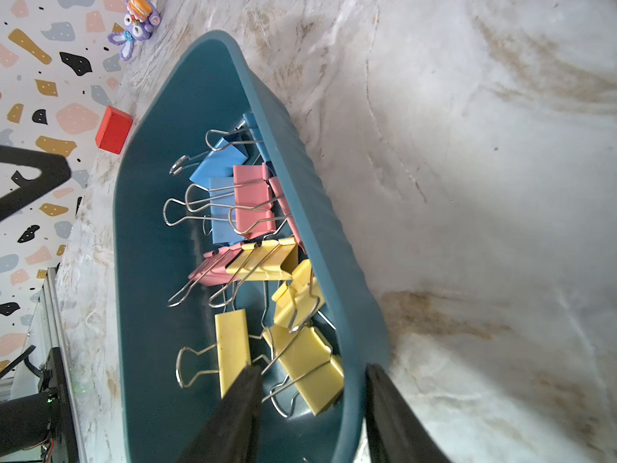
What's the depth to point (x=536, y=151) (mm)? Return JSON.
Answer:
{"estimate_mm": 112}
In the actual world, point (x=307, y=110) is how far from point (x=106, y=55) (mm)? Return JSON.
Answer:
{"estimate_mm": 540}
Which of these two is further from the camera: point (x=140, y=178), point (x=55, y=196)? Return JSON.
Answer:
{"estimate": "point (x=55, y=196)"}
